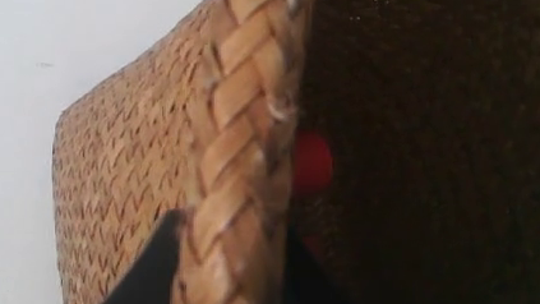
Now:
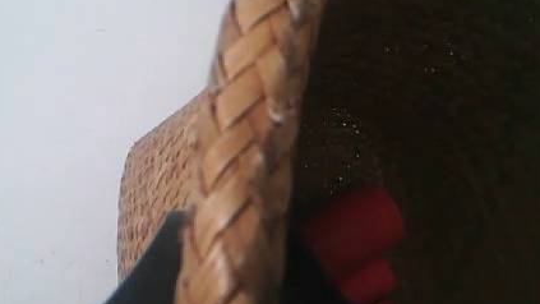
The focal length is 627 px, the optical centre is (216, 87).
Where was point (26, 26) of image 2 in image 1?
out of view
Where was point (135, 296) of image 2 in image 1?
on the gripper
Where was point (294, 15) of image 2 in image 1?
moved
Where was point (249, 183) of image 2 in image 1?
moved
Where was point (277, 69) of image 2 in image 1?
moved
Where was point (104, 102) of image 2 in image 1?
[39, 185]
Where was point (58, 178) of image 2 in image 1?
out of view
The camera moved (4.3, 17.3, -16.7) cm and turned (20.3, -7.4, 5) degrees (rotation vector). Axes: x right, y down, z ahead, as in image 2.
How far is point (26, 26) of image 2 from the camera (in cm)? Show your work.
Match in image 1: out of view, so can't triangulate
Estimated depth ~ 53.0 cm
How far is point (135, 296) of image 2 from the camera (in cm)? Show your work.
Match in image 1: it moves with the camera, so can't triangulate
Estimated depth ~ 8.5 cm
